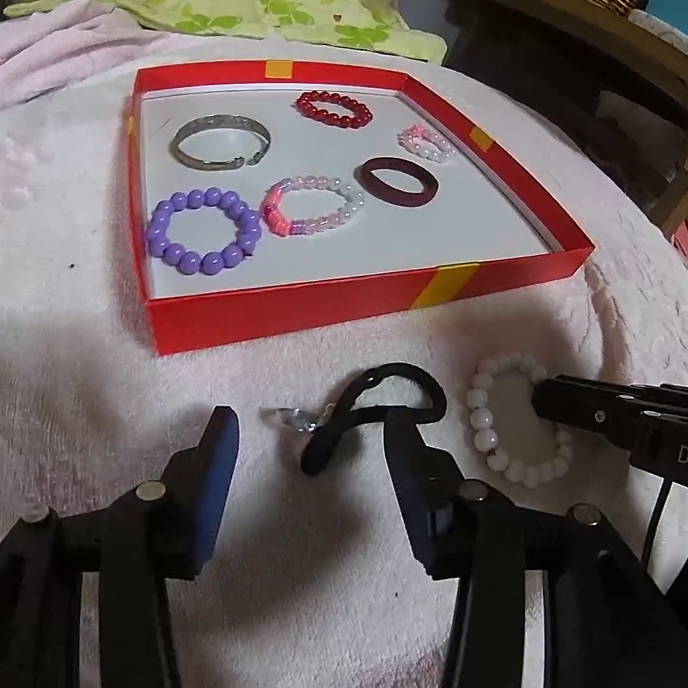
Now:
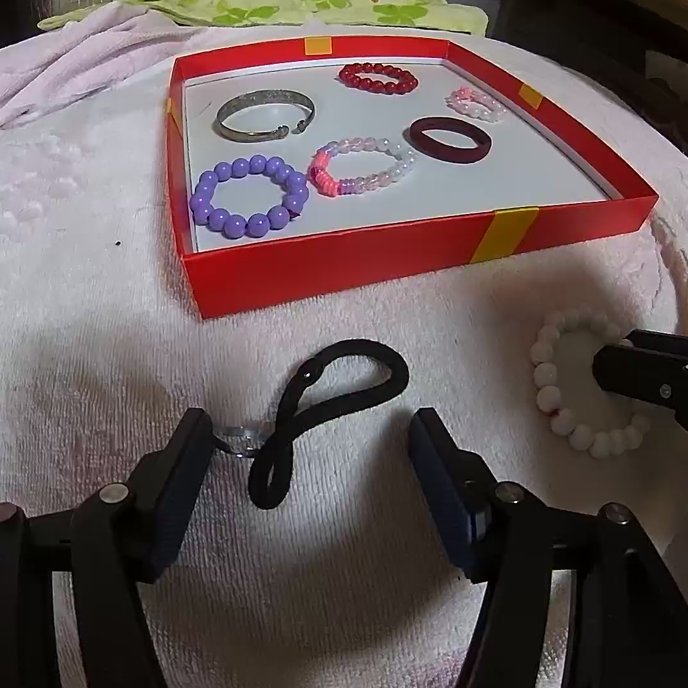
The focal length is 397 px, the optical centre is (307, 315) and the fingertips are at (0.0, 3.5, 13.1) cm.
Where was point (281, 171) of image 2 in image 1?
[235, 206]
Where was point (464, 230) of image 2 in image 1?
[407, 282]
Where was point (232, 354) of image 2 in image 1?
[186, 388]
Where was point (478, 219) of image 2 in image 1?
[421, 273]
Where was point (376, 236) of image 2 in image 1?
[325, 288]
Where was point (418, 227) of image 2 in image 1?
[364, 281]
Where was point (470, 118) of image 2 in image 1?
[420, 159]
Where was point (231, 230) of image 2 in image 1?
[186, 266]
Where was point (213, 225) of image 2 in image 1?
[168, 259]
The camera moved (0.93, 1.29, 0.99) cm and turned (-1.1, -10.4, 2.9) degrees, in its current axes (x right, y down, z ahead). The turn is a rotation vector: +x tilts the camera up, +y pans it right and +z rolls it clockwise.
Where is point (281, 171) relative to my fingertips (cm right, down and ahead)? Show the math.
Match in image 1: (235, 206)
Lens distortion: too large to triangulate
Depth: about 18.3 cm
Right of the camera: about -1.3 cm
Down from the camera: about -7.0 cm
From the fingertips = (right, down, depth) - fingertips = (-1.3, -7.0, 18.3) - (0.0, 3.5, 13.1) = (-1.3, -10.5, 5.2) cm
Would closing now pinch that exact spot? no
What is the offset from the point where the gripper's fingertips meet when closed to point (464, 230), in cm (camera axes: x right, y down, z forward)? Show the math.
Match in image 1: (407, 282)
Lens distortion: too large to triangulate
Depth: about 13.8 cm
Right of the camera: about 5.9 cm
Down from the camera: about -3.2 cm
From the fingertips = (right, down, depth) - fingertips = (5.9, -3.2, 13.8) - (0.0, 3.5, 13.1) = (5.9, -6.7, 0.7) cm
Would closing now pinch that exact spot? no
